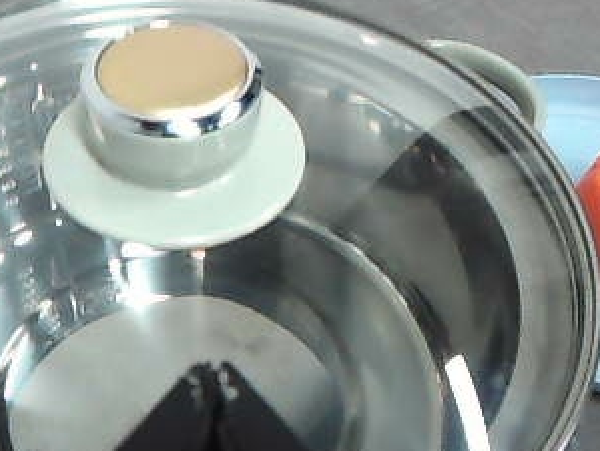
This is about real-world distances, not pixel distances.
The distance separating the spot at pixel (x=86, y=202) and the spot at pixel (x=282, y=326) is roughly 0.15 m.
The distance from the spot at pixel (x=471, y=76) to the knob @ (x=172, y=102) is 0.14 m.
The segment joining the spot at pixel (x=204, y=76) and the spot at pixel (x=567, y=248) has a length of 0.12 m.
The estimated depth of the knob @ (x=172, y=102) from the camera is 0.21 m.
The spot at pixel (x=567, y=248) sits 0.27 m from the camera.
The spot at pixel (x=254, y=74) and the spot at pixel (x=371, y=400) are 0.16 m apart.
